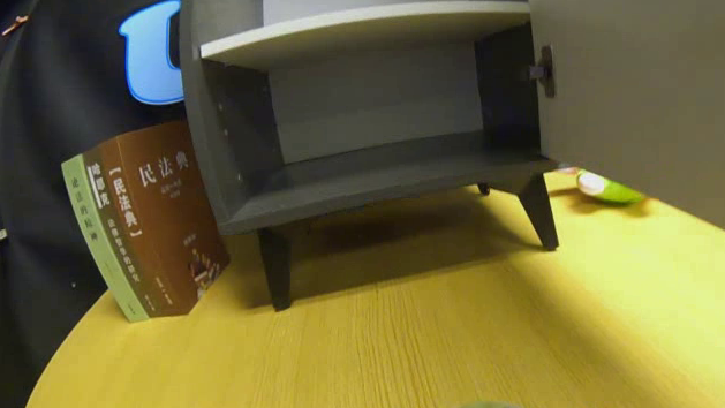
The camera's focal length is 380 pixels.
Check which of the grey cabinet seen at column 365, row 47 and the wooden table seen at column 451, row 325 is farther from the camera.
The grey cabinet.

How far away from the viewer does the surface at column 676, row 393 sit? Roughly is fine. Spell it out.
Fifteen centimetres.

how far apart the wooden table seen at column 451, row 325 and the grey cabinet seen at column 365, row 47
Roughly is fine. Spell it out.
Forty-three centimetres.

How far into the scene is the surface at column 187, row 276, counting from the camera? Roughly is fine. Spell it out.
Fifty centimetres.

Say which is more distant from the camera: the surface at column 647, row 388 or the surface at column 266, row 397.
The surface at column 266, row 397.

